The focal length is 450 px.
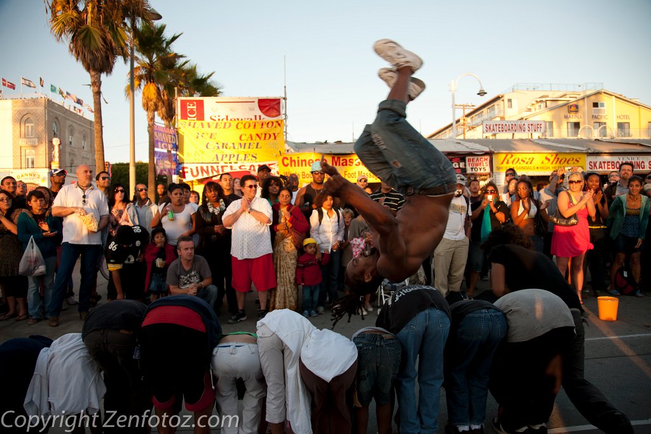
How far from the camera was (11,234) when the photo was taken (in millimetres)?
6285

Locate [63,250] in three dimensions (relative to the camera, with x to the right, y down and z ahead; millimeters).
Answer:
(-3608, 459, 6137)

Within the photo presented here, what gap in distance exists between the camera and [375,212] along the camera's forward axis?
8.82 feet

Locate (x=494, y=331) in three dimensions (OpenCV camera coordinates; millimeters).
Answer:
(1172, 797, 3098)

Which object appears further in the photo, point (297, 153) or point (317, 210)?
point (297, 153)

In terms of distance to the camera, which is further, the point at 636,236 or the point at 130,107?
the point at 130,107

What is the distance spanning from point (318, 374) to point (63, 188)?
17.3ft

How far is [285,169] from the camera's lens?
1420 centimetres

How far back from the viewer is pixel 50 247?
647cm

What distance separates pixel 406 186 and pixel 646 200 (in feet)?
20.8

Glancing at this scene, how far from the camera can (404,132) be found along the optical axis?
118 inches

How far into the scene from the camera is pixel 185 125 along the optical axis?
1227cm

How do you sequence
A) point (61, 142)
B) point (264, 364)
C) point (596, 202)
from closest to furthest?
point (264, 364) < point (596, 202) < point (61, 142)

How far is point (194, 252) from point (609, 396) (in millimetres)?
5186

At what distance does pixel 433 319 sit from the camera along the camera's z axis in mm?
2998

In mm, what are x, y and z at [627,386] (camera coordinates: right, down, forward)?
(2695, 1510, 3977)

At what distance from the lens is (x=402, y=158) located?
297cm

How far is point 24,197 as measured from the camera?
22.1 feet

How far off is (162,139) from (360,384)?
63.7 feet

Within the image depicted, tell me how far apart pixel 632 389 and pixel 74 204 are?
268 inches

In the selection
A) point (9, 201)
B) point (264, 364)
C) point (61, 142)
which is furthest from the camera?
point (61, 142)

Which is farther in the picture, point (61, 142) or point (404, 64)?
point (61, 142)

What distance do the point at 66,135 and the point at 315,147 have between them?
42.7 metres
